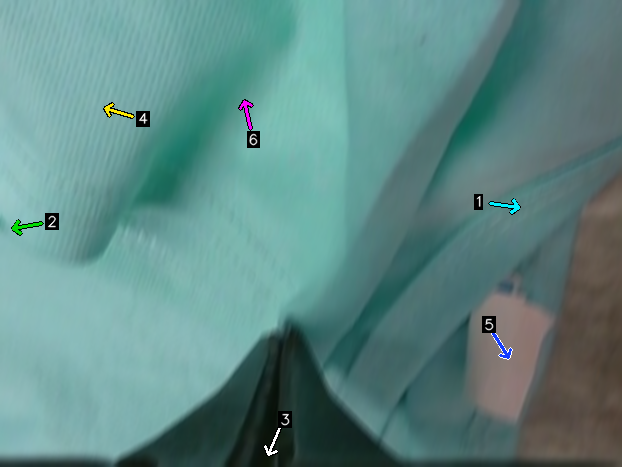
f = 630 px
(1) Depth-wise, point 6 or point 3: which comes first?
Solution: point 3
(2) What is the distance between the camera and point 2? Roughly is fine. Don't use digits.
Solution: one hundred thirty-three millimetres
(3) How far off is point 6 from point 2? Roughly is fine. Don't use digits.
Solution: fifty-six millimetres
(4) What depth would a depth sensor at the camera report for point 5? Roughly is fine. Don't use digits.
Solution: one hundred thirty-five millimetres
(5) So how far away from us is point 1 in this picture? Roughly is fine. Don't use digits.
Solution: one hundred twenty-three millimetres
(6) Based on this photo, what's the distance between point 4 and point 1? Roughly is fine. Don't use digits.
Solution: eighty-one millimetres
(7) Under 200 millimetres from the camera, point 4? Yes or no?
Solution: yes
